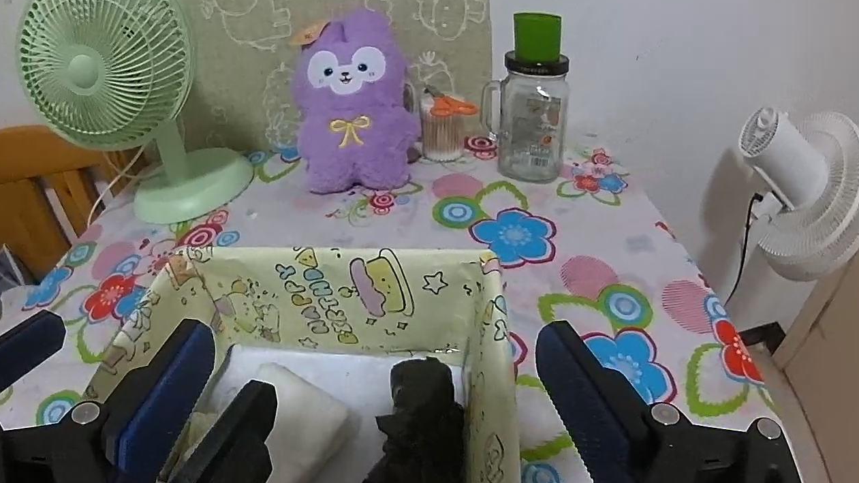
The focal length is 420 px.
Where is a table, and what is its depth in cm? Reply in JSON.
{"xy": [616, 232], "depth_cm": 36.5}
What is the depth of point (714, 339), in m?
0.239
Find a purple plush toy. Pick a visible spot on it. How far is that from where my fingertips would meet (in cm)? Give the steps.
Where the fingertips would meet: pixel (377, 324), depth ~ 12.9 cm
Purple plush toy: pixel (353, 113), depth ~ 44.9 cm
Ahead = object depth - fingertip depth = 44.9 - 12.9 = 32.0 cm
Right of the fingertips ~ -2.4 cm
Down from the fingertips ~ -14.0 cm
Straight-line distance = sqrt(ahead**2 + right**2 + down**2) = sqrt(32.0**2 + (-2.4)**2 + (-14.0)**2) = 35.0 cm
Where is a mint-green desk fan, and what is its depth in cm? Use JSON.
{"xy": [118, 82], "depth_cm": 33.5}
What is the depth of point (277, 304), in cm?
25.2
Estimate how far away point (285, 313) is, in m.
0.254
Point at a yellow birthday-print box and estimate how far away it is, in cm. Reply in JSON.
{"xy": [496, 396], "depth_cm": 15.0}
